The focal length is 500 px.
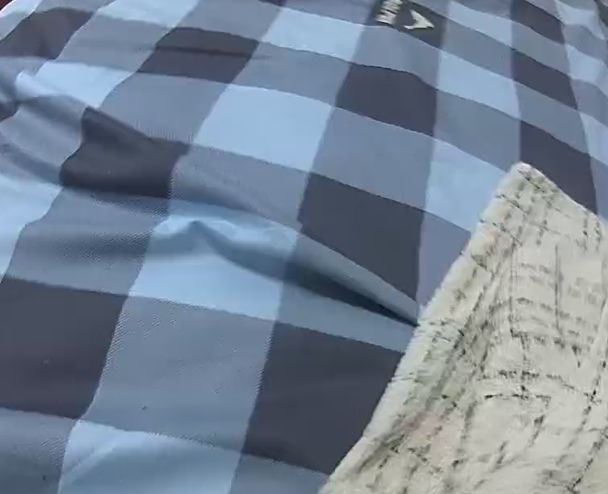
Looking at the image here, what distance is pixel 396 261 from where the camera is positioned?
0.292 m

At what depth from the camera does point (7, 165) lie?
0.934 ft

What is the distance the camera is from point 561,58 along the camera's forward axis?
51.5 cm

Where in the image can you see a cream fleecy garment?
[599, 408]

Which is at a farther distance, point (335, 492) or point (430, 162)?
point (430, 162)

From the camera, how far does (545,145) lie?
0.402 metres

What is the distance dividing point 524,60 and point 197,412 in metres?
0.487

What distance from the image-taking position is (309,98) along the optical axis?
1.193 ft

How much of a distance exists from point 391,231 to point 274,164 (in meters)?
0.084

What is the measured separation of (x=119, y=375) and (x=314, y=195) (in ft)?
0.516

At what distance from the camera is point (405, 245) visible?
0.300m

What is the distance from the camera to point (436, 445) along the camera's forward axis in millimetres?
219

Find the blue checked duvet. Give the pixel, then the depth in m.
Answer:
(90,327), 0.233 m

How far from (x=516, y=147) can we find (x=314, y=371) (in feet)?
0.890

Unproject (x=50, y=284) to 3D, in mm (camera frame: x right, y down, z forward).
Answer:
(-135, 14, 243)

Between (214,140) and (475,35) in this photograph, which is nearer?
(214,140)

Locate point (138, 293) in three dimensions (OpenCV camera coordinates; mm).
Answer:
(-86, 22, 249)

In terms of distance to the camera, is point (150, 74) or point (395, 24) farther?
point (395, 24)

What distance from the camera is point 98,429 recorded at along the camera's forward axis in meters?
0.204
